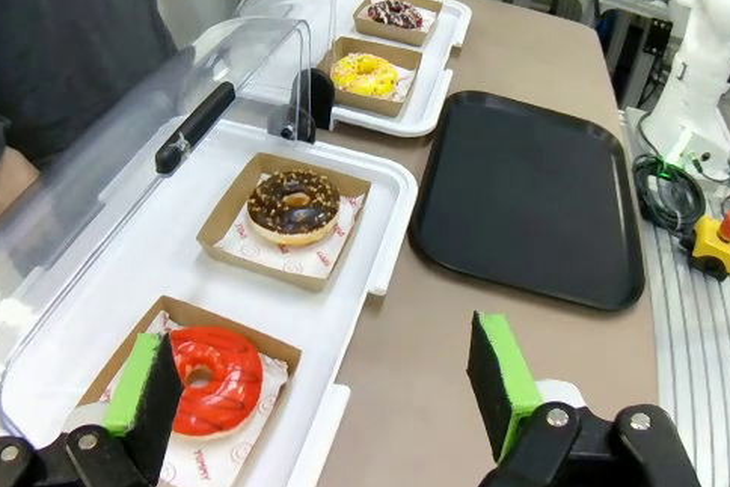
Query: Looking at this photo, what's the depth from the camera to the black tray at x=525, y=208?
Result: Approximately 58.8 cm.
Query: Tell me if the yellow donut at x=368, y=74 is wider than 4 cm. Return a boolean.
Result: true
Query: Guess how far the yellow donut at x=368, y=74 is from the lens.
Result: I'd say 73.7 cm.
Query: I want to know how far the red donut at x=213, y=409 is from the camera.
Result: 37.2 cm, roughly.
